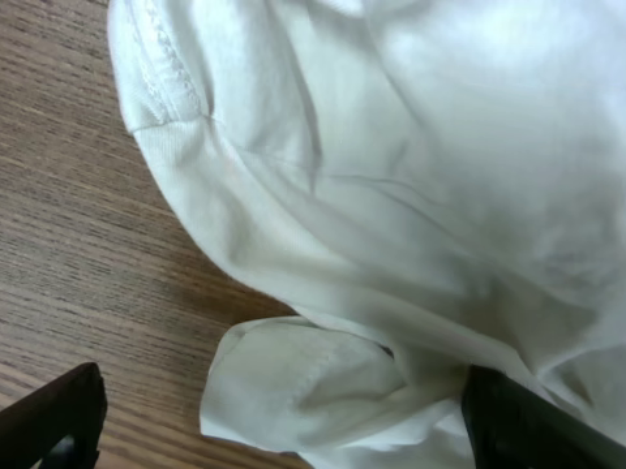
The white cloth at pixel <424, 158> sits 6.4 cm from the gripper's fingertips.
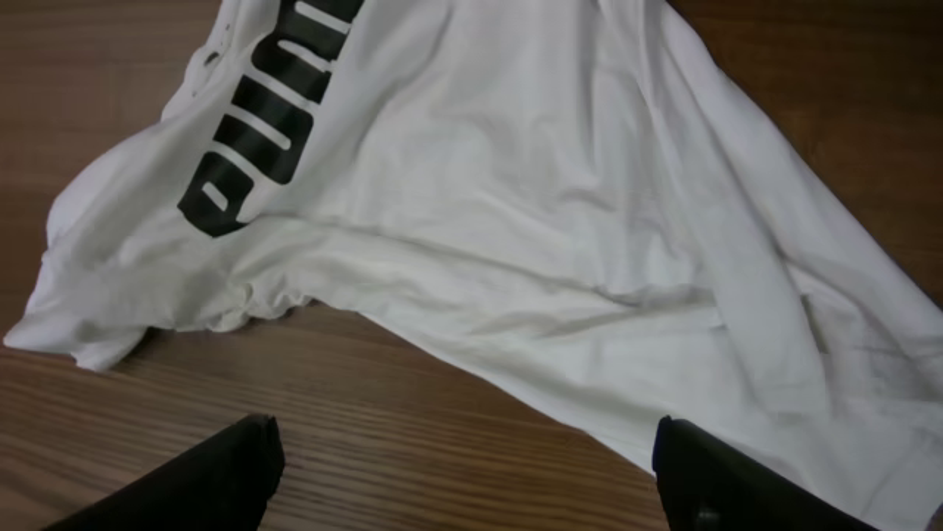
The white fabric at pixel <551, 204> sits 23.4 cm from the gripper's fingertips.
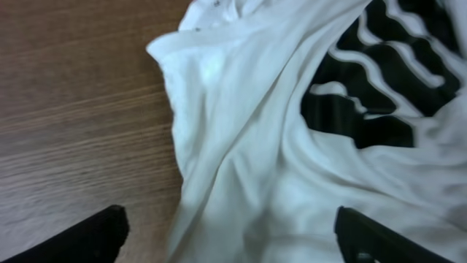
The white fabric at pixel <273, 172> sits 4.6 cm from the gripper's fingertips.
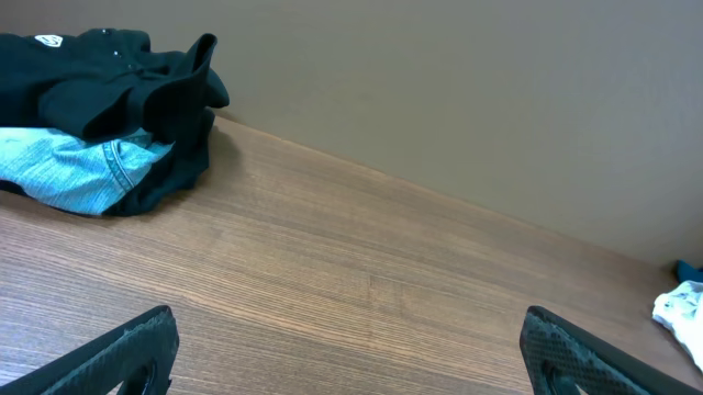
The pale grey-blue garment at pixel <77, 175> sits 31.2 cm from the gripper's fingertips.
